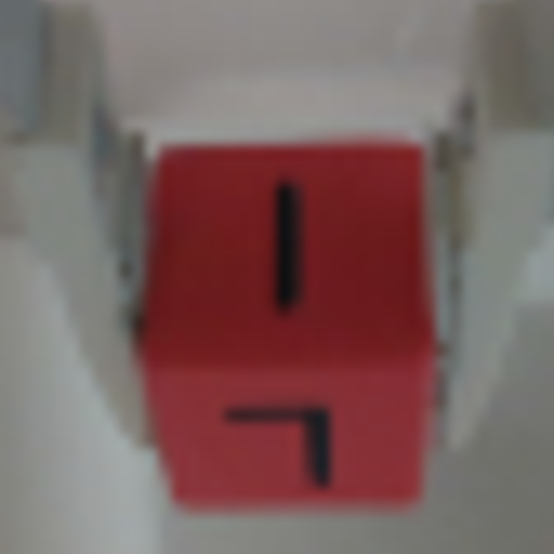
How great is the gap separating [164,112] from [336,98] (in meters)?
0.041

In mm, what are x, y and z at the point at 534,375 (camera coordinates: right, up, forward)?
(55, -21, 295)

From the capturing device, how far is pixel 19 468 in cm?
28.8

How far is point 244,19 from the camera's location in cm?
32.8

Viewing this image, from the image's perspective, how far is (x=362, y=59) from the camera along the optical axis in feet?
1.123

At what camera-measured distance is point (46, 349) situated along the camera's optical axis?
11.90 inches

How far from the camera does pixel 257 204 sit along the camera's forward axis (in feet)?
0.646

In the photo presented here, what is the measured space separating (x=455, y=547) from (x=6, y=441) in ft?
0.314

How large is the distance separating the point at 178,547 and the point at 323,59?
0.422 feet

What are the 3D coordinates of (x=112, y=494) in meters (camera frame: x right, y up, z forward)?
(-0.034, -0.045, 0.285)

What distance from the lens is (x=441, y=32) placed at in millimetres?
336

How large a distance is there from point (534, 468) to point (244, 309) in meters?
0.116

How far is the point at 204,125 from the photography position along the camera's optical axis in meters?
0.333

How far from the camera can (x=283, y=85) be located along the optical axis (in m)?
0.340

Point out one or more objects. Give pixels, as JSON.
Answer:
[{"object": "block", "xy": [296, 323]}]
